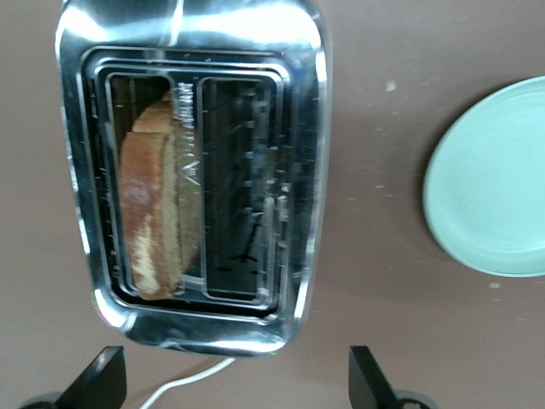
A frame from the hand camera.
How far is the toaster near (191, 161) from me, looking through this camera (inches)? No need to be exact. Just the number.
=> 9
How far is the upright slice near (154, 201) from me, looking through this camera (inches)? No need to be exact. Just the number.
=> 7
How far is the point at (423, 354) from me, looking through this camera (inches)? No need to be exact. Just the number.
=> 19
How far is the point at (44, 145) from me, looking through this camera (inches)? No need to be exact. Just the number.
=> 16
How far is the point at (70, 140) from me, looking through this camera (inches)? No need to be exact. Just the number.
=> 9
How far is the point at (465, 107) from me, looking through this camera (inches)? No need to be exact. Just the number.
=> 14
